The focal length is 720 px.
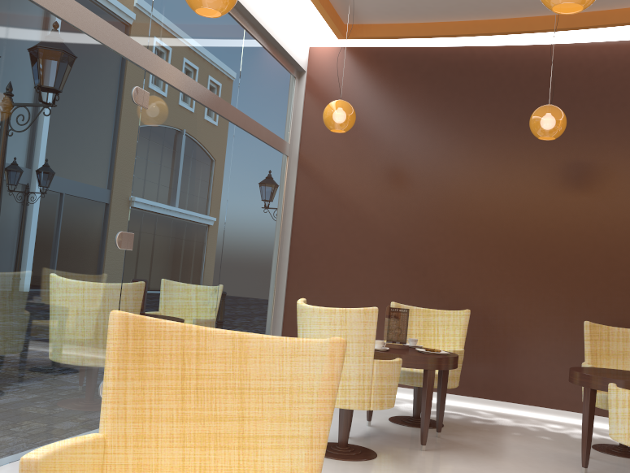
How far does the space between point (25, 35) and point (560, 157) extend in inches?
209

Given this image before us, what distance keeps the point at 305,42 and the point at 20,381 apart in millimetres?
5290

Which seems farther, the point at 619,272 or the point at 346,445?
the point at 619,272

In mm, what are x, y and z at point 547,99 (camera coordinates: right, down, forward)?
(2393, -1409, 7382)

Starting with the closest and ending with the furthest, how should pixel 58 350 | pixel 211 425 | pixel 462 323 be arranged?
pixel 211 425, pixel 58 350, pixel 462 323

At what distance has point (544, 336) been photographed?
7.19m

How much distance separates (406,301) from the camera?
770 centimetres

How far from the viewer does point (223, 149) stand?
6391 mm

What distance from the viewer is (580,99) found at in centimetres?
725

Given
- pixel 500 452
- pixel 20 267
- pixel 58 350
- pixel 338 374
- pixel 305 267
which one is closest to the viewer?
pixel 338 374

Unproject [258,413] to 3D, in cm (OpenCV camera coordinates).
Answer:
(-16, 50, 206)

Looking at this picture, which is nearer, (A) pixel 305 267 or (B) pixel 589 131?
(B) pixel 589 131

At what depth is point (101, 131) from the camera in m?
4.58

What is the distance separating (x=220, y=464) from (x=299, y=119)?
6434 mm

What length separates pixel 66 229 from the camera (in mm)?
4308

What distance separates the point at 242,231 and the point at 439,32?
3.00m

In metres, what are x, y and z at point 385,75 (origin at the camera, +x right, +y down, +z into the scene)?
(0.78, -1.78, 7.98)

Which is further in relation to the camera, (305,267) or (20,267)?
(305,267)

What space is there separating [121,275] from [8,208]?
1226 mm

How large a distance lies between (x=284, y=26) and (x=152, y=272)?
3.31 meters

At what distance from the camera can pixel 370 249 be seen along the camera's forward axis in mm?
7866

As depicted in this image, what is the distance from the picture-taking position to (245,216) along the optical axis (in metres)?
7.00

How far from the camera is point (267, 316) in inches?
308
